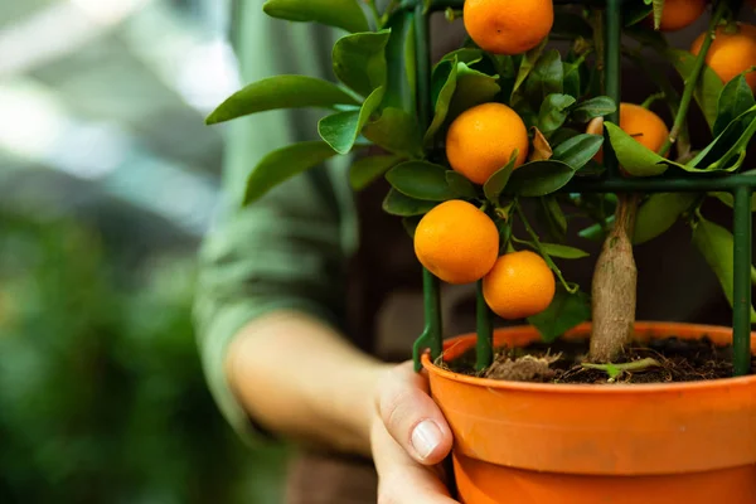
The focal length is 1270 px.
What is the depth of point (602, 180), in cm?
53.4
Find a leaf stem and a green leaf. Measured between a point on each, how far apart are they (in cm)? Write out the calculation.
Leaf stem: pixel (541, 248), depth ≈ 54.9 cm
Green leaf: pixel (280, 97), depth ≈ 54.3 cm
Gap across the image ≈ 12.9 cm
Depth gap = 54.9 - 54.3 = 0.6 cm
Straight-line distance = sqrt(gap across the image^2 + depth gap^2) = sqrt(12.9^2 + 0.6^2) = 12.9 cm
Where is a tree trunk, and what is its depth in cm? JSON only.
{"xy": [615, 286], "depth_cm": 56.0}
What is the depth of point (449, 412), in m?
0.53
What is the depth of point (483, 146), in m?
0.51
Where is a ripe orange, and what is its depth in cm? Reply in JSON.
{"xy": [456, 242], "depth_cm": 50.5}
